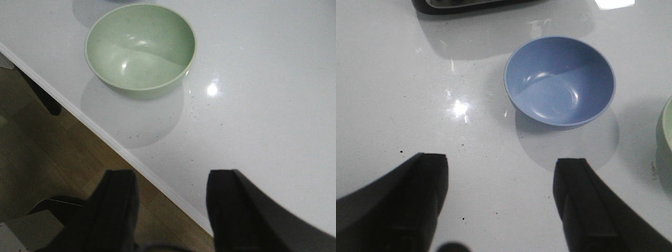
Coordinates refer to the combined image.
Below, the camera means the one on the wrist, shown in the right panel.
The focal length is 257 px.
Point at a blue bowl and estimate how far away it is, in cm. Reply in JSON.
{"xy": [559, 79], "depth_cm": 37.0}
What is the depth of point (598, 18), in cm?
43.3
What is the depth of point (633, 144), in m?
0.328
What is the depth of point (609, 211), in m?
0.079
